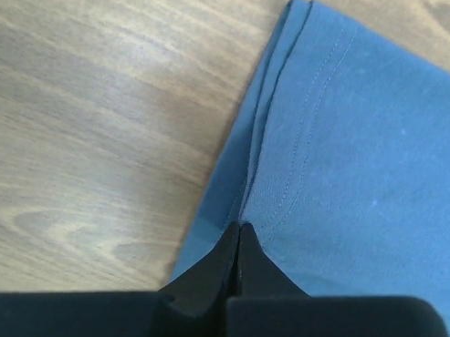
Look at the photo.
(1) Is the blue-grey cloth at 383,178 to your left, gripper-wise? Answer yes or no.
Solution: No.
(2) Along the tool's pointing axis, how far past the tip is the blue-grey cloth? Use inches.
Solution: 1.5 inches.
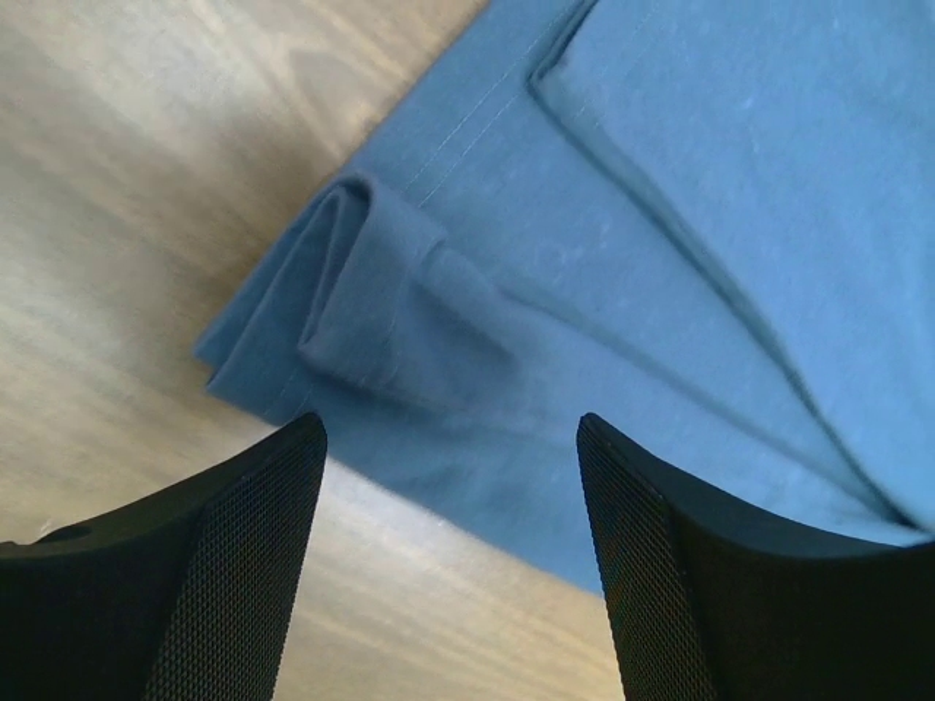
(3) Along the tool's pointing axis, how far past the tip is the blue-grey cloth at 472,292? Use inches.
Solution: 1.5 inches.
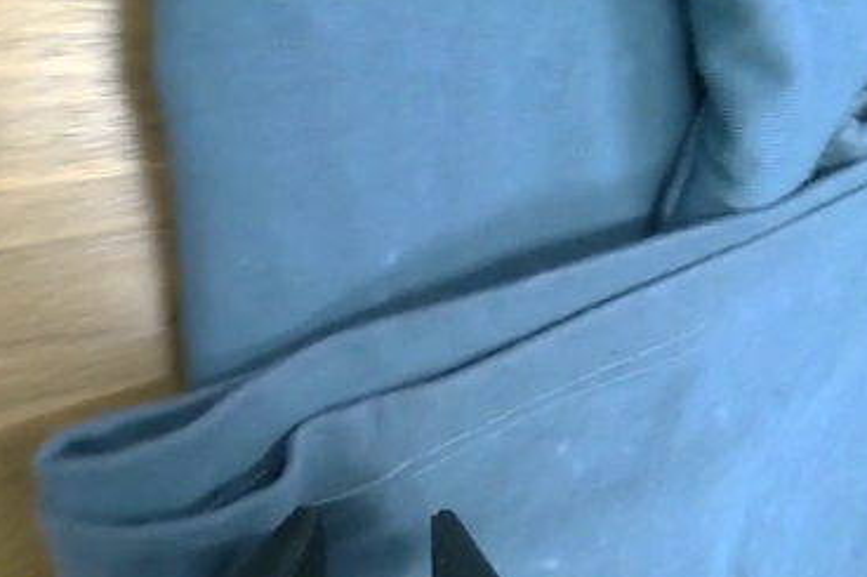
(4) Along the tool's pointing axis, how far past the tip is the blue-grey cloth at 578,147? Use inches.
Solution: 2.4 inches.
